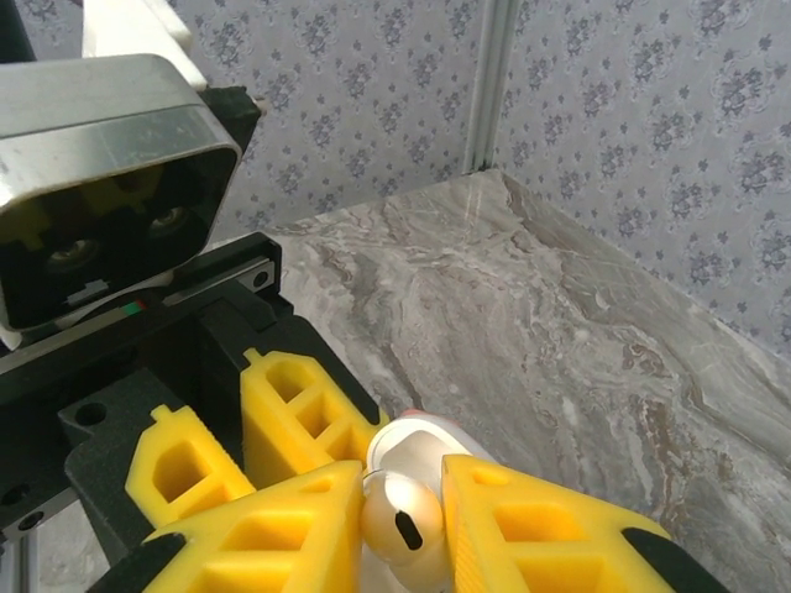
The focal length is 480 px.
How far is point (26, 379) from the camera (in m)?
0.103
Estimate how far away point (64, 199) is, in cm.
6.7
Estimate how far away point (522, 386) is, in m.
0.490
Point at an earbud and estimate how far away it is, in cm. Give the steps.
Pixel: (402, 521)
Edge pixels: (362, 537), (443, 527)
Size in the image = sqrt((443 - 362)^2 + (537 - 527)^2) = 82 px
Physical size: about 1.5 cm
Distance from the camera = focal length * physical size / size in the image = 480 * 1.5 / 82 = 8.8 cm
